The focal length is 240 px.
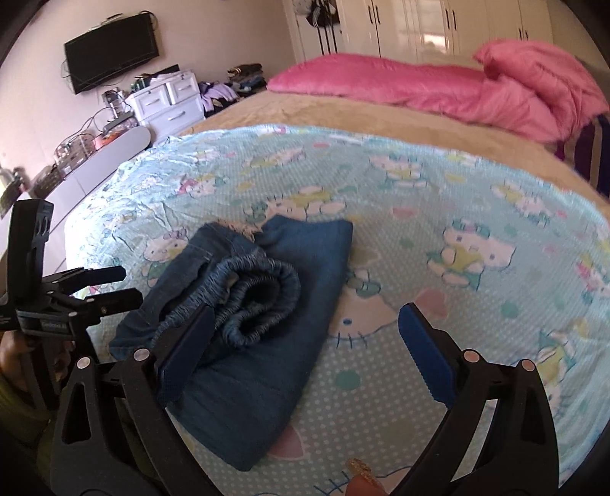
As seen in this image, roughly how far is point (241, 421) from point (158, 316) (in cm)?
11.8

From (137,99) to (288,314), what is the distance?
1.783 m

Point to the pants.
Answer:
(267, 343)

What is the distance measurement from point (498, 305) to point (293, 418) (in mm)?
204

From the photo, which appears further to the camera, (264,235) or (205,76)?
(205,76)

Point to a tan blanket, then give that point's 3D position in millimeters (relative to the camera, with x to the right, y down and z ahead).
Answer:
[343, 111], at (123, -418, 653)

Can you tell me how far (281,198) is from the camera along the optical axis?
13.37 inches

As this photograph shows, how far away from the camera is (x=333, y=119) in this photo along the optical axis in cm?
59.7

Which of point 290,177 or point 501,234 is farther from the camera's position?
point 290,177

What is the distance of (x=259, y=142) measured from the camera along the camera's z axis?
0.533m

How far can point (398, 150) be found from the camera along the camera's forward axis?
0.397m

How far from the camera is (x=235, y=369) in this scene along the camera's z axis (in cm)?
16.0

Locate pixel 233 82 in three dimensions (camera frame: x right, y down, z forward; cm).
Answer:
(-72.6, -163.3, 189.4)

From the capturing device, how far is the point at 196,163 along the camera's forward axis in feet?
1.703

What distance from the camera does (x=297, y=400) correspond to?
0.140m

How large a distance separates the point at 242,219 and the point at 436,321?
0.881 ft

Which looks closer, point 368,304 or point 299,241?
point 368,304

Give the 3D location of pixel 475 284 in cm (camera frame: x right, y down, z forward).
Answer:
(16.8, 4.0, 18.3)

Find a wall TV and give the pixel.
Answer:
(111, 52)

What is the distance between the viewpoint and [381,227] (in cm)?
26.2
